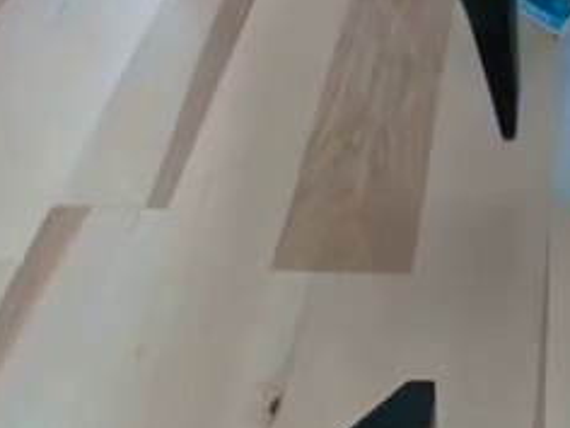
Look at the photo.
The spot at 351,189 is further than the spot at 477,383 by how much? Use a full sentence.

The distance from the camera to the spot at 351,189 minus the distance to the spot at 477,383 comes out to 6.4 cm.

Guess how far the spot at 64,194 is from the lens. Use a full sentence.

In camera coordinates, the spot at 64,194 has a depth of 31.0 cm.

From the camera, how far is the spot at 225,209? Use a full sentence.

From where the picture was taken, the spot at 225,209 is about 28.7 cm away.

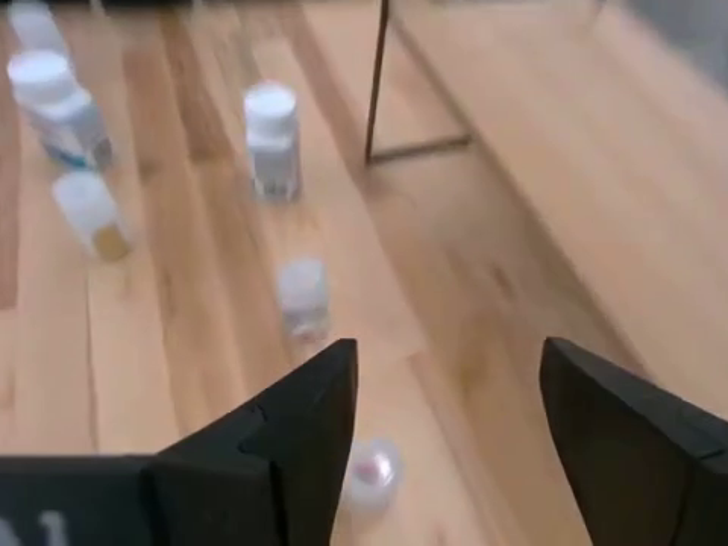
The spot at 237,73 is further than the spot at 527,188 by how much? Use a full sentence.

The distance from the camera to the spot at 237,73 minus the distance to the spot at 527,188 comes out to 28.2 cm.

Guess how far the spot at 495,410 is from the lens. Use a full sentence.

In camera coordinates, the spot at 495,410 has a depth of 33.2 cm.

From the camera, how far is the spot at 709,111? Use a full sentence.

From where the picture was taken, the spot at 709,111 is about 30.8 cm away.

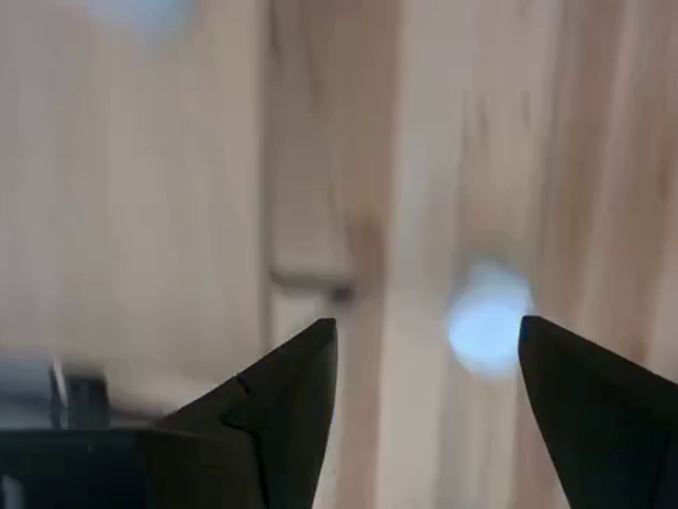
Guess how far the spot at 506,180 is from the lens. Use a full sentence.

In camera coordinates, the spot at 506,180 has a depth of 28.0 cm.

From the camera, how far is the spot at 106,205? Use a full sentence.

From where the picture was taken, the spot at 106,205 is about 18.3 cm away.

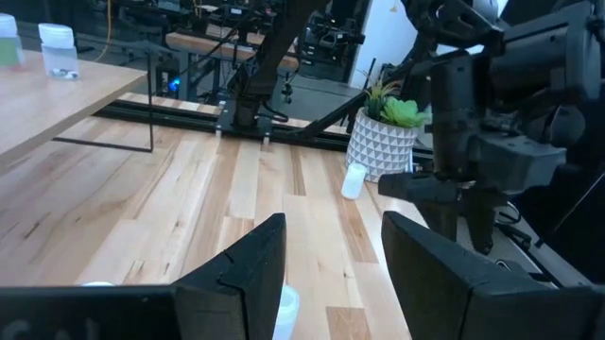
Guess how far the spot at 42,179 is from the lens. Use a full sentence.

In camera coordinates, the spot at 42,179 has a depth of 43.4 cm.

From the camera, how far is the spot at 401,161? Use a full sentence.

From where the picture was taken, the spot at 401,161 is about 63.9 cm away.

